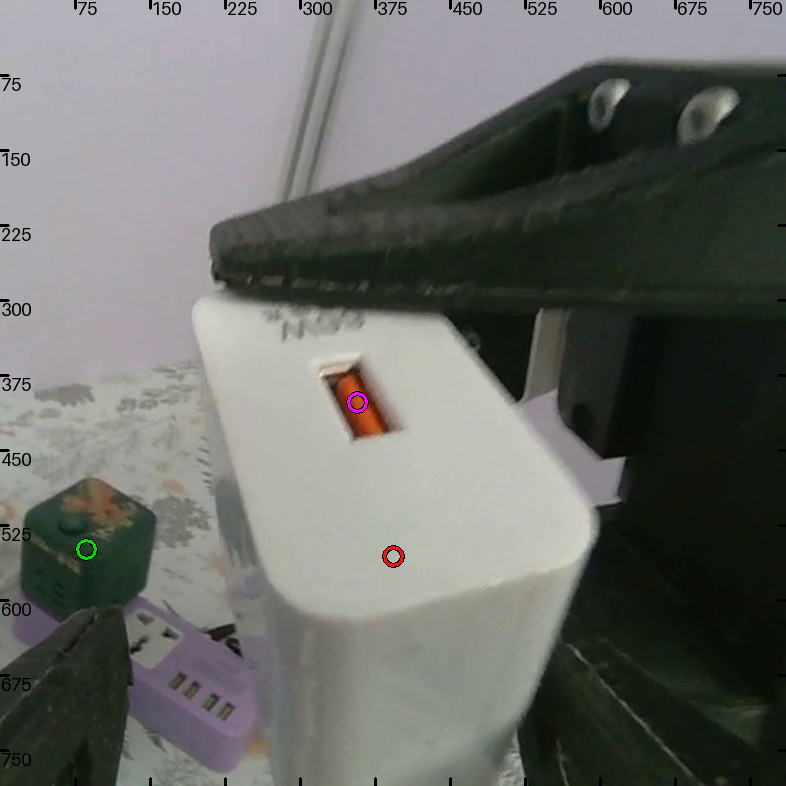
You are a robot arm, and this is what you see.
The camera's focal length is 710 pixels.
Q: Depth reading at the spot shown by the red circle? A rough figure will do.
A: 6 centimetres.
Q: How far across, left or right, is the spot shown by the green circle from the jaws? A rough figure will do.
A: 12 centimetres to the left.
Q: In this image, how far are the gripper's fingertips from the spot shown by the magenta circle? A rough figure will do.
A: 4 centimetres.
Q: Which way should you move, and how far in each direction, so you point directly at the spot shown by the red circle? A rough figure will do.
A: 1 centimetre to the right and 4 centimetres up.
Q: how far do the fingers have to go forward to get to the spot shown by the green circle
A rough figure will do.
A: 23 centimetres.
